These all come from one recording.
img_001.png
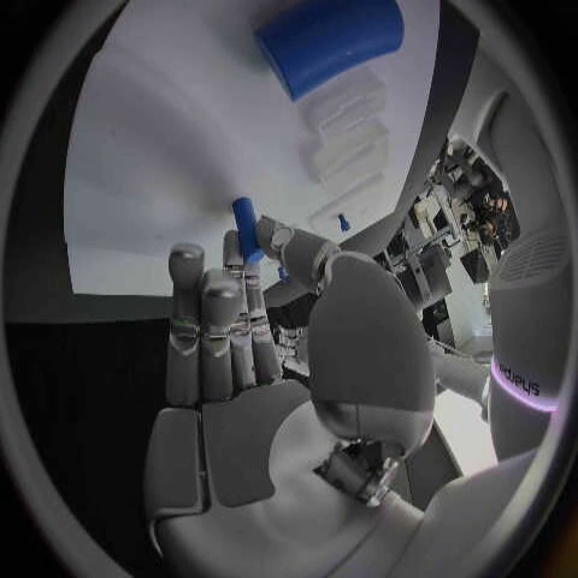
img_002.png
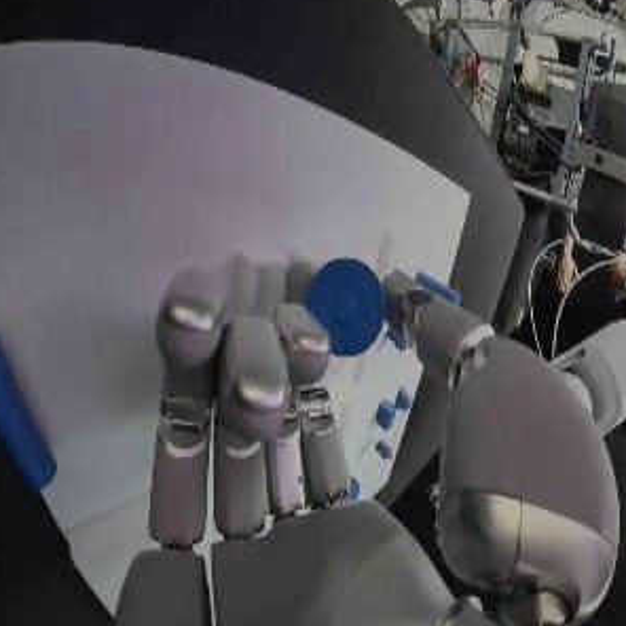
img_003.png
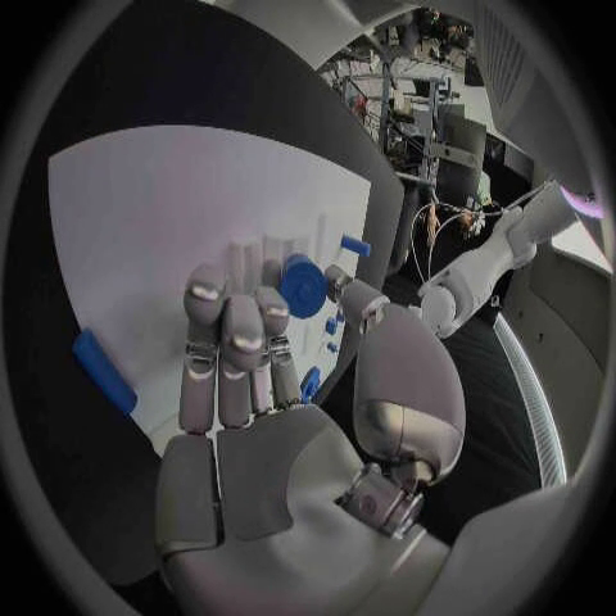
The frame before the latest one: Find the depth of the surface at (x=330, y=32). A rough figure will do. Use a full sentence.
The camera depth at the surface at (x=330, y=32) is 125mm.

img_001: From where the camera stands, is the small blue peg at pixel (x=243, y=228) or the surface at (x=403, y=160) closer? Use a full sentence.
Between the small blue peg at pixel (x=243, y=228) and the surface at (x=403, y=160), the one that comes first in depth is the small blue peg at pixel (x=243, y=228).

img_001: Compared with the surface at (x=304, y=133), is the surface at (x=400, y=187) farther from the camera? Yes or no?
Yes.

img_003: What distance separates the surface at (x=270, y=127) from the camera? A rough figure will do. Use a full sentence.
In camera coordinates, the surface at (x=270, y=127) has a depth of 108mm.

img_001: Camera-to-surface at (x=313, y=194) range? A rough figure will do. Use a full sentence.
Looking through the camera, the surface at (x=313, y=194) is about 165mm away.

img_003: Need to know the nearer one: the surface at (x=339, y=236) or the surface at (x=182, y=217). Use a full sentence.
Weighing the surface at (x=339, y=236) against the surface at (x=182, y=217) for camera distance, the nearer is the surface at (x=182, y=217).

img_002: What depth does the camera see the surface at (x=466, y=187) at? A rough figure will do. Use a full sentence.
From where the picture was taken, the surface at (x=466, y=187) is about 279mm away.

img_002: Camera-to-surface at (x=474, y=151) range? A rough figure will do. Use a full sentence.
The camera is separated from the surface at (x=474, y=151) by 270mm.

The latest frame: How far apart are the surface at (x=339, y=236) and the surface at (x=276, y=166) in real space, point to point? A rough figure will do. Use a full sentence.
From the surface at (x=339, y=236) to the surface at (x=276, y=166) it is 140mm.

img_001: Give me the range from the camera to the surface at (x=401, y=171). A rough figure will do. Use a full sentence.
The surface at (x=401, y=171) has a depth from the camera of 169mm.

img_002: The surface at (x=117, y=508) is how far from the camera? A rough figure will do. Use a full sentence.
The distance from the camera to the surface at (x=117, y=508) comes out to 124mm.

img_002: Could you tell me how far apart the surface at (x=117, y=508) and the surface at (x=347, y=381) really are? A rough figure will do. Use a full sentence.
distance from the surface at (x=117, y=508) to the surface at (x=347, y=381) is roughly 184mm

